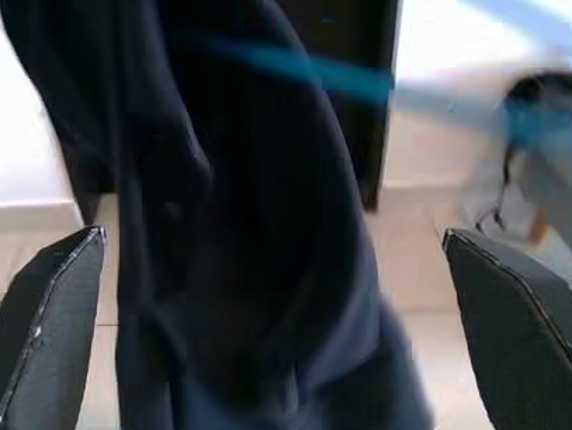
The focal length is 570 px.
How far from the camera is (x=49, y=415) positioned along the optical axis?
0.077 metres

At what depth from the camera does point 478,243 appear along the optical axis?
4.16 inches

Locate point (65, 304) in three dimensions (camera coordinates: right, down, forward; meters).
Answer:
(-0.033, 0.013, 0.084)

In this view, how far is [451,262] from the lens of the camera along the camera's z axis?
11.3 cm

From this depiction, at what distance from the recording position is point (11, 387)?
2.71 inches

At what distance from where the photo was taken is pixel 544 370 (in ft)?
0.268

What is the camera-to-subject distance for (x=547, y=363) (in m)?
0.081

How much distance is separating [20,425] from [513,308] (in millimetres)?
70

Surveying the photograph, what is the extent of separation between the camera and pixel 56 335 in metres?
0.080

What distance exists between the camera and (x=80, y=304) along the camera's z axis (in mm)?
90

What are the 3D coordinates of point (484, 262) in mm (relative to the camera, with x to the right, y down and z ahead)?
(33, 8, 99)

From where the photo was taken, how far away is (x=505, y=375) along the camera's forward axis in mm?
92

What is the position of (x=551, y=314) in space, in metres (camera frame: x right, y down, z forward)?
(0.036, 0.013, 0.084)
